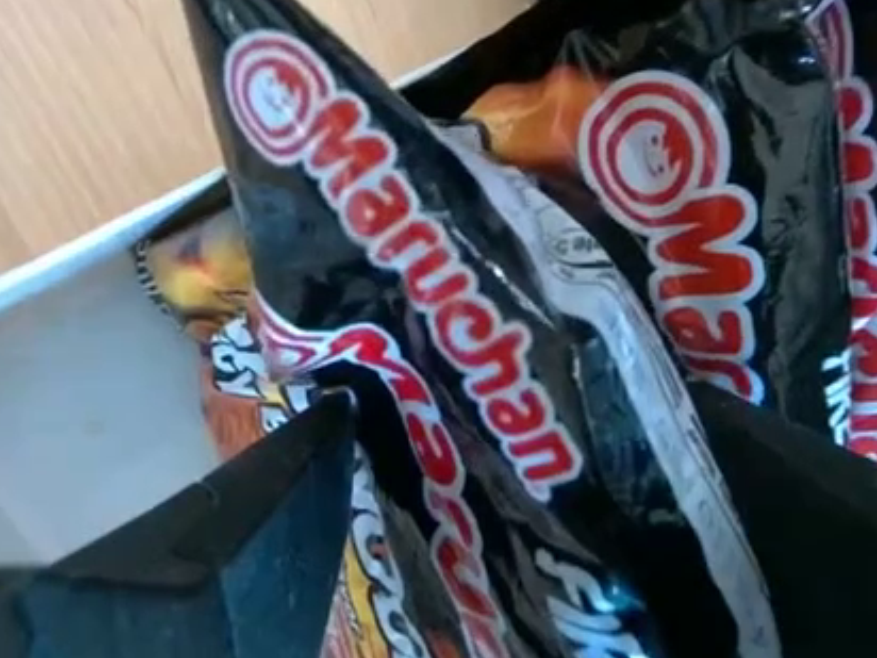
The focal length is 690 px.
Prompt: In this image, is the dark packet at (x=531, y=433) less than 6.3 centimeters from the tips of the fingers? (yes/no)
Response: Yes.

